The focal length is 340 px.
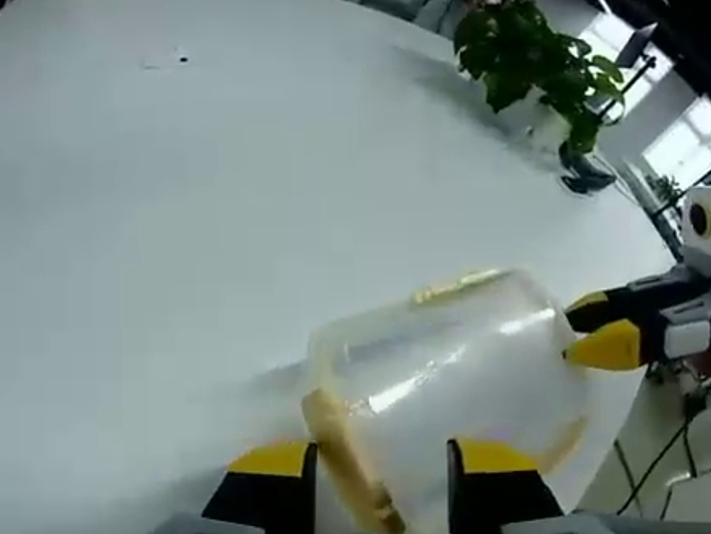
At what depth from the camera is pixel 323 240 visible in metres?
0.254

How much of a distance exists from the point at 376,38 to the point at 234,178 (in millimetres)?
613

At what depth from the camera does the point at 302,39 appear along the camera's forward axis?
47.5cm

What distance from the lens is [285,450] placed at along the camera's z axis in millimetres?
96

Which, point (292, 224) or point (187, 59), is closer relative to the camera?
point (292, 224)

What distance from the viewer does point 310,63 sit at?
0.424m

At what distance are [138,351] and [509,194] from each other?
0.469 m

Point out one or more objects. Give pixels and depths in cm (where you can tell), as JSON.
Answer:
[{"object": "clear plastic container", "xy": [459, 381]}, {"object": "green potted plant", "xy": [536, 63], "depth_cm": 45.7}, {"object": "yellow latch", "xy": [353, 468], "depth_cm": 10.6}, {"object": "white table", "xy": [101, 212]}]

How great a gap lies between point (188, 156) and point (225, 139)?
40mm

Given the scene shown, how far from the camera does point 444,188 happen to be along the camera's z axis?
1.221ft

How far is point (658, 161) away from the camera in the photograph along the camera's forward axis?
11.336 feet

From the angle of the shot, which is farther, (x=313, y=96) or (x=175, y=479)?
(x=313, y=96)

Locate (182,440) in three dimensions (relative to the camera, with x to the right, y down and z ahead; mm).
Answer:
(-91, 85, 141)

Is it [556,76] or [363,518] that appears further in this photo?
[556,76]

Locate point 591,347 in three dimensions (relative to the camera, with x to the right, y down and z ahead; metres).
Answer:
(0.140, 0.047, 0.165)

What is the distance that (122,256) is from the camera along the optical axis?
0.179 m

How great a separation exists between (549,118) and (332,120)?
45.7 centimetres

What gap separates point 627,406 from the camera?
0.312 metres
